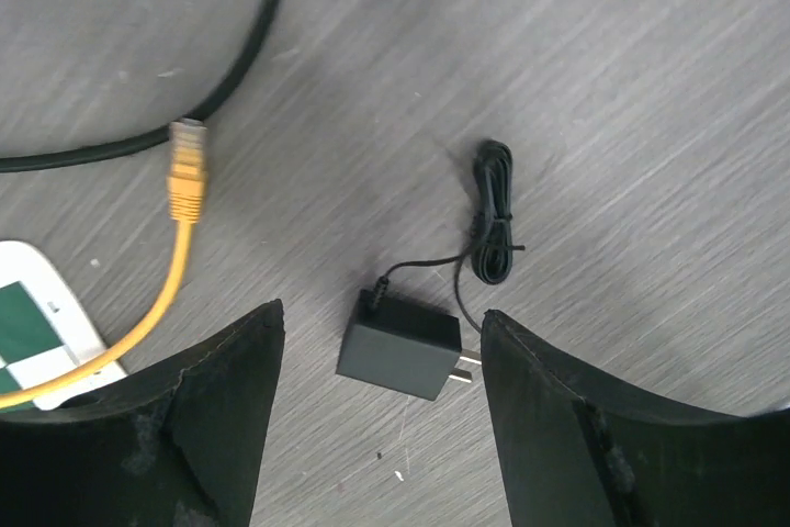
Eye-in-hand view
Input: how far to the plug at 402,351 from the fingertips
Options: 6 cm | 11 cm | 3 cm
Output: 6 cm
